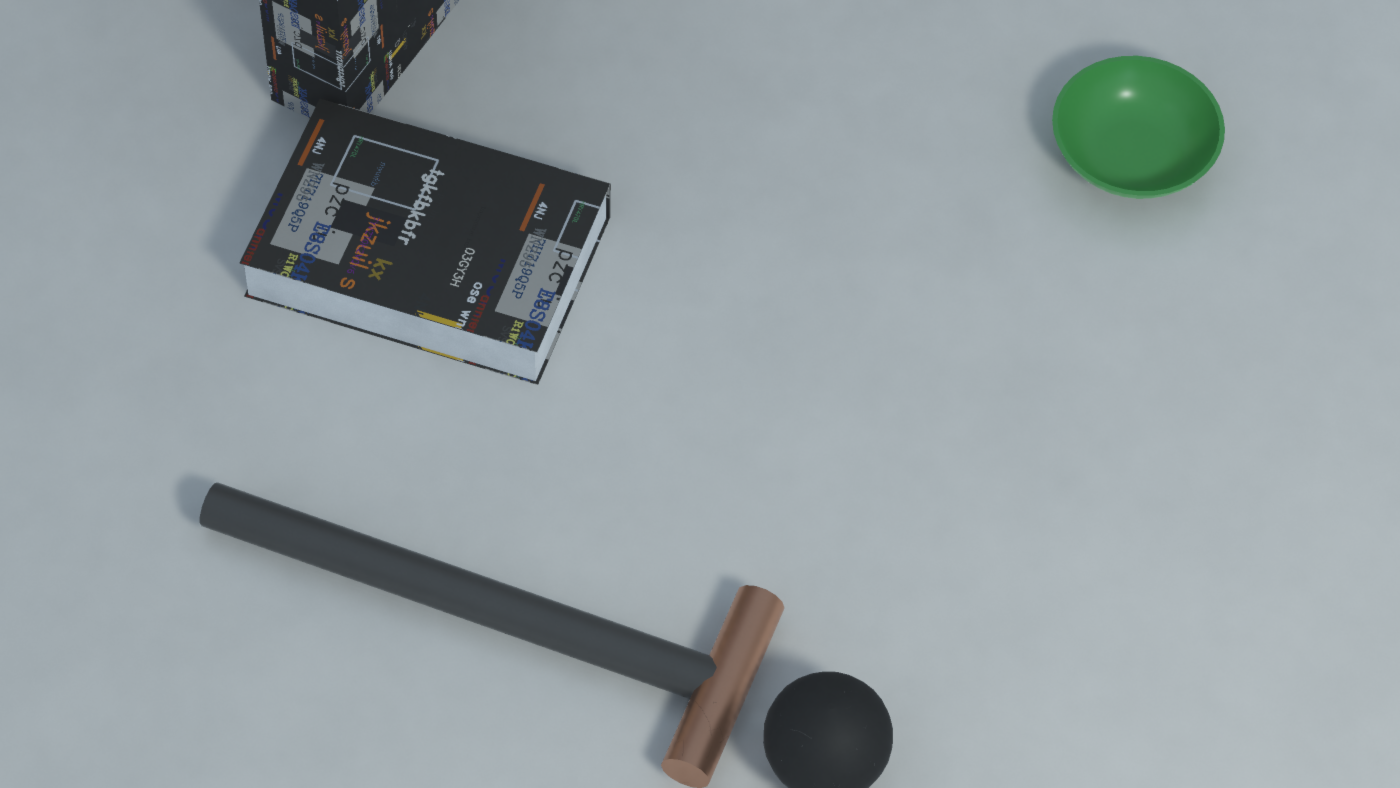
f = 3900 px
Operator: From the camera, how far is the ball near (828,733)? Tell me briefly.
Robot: It's about 1.96 m away.
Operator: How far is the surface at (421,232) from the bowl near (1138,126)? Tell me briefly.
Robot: approx 0.42 m
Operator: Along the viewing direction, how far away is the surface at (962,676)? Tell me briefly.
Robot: 2.06 m from the camera.
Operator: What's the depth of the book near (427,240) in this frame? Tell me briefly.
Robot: It's roughly 2.16 m from the lens.
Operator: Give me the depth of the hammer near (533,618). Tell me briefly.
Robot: I'd say 2.04 m.
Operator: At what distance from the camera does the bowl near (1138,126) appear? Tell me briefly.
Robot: It's roughly 2.24 m from the lens.
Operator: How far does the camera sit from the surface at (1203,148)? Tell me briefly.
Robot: Somewhere near 2.22 m.
